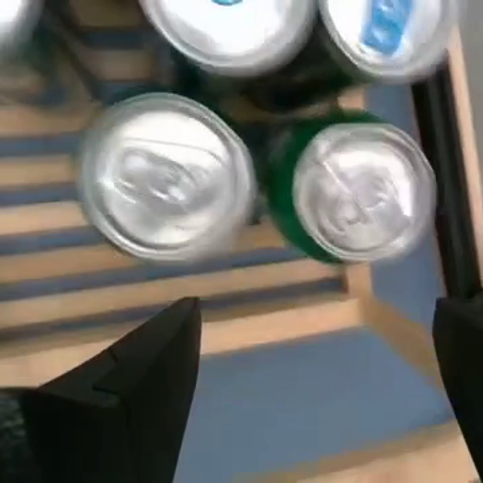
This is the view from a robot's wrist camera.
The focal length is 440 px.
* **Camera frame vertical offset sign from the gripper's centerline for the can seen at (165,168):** Up
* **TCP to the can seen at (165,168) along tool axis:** 6 centimetres
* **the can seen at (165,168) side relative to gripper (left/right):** Left
